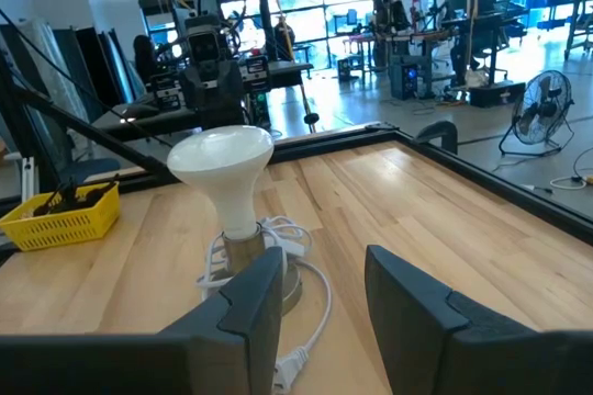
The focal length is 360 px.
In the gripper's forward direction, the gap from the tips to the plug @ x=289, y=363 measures 13.5 cm.
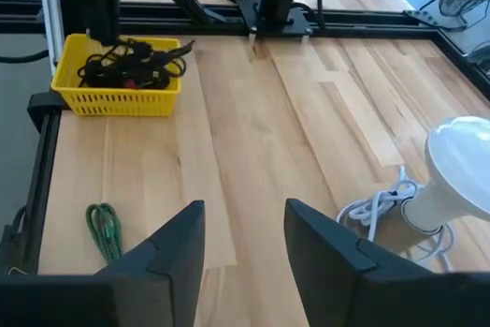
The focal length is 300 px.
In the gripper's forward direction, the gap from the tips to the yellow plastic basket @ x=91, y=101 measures 28.6 cm.
